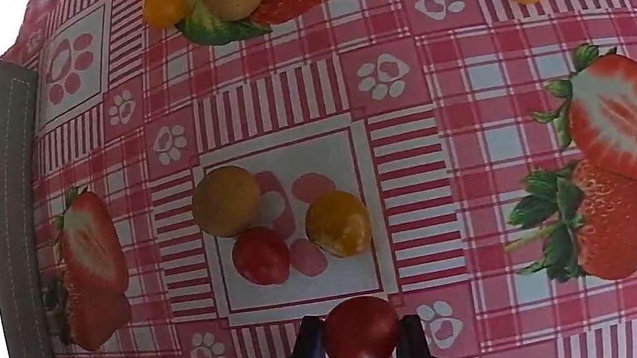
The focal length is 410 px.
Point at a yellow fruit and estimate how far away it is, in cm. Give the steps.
Pixel: (227, 196)
Endpoints: (216, 236), (233, 166)
Size in the image = √((233 - 216)² + (236 - 166)²) = 72 px
True size ≈ 2.5 cm
Distance from the camera = focal length · true size / size in the image = 410 · 2.5 / 72 = 14.2 cm
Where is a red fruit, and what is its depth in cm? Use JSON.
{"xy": [92, 251], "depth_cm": 17.6}
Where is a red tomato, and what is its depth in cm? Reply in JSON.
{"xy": [362, 326], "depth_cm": 11.1}
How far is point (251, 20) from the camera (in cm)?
15.5
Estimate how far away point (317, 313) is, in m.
0.151
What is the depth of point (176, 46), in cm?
16.4
